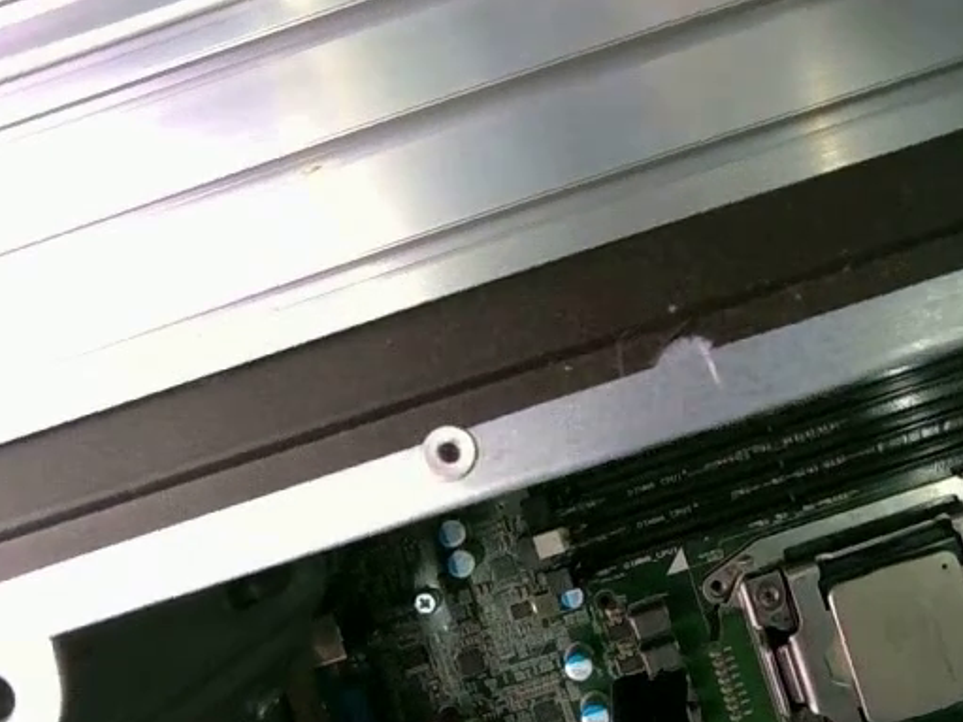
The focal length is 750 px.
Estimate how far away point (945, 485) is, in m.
0.213
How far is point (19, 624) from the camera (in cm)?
7.0
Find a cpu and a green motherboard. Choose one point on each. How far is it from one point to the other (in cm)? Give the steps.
Cpu: pixel (918, 643), depth: about 20.7 cm
Green motherboard: pixel (526, 685), depth: about 21.7 cm
Difference in the image plane: about 11.1 cm
Depth difference = 21.7 - 20.7 = 1.0 cm
Total distance = sqrt(difference in the image plane^2 + depth difference^2) = sqrt(11.1^2 + 1.0^2) = 11.1 cm
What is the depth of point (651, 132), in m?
0.242
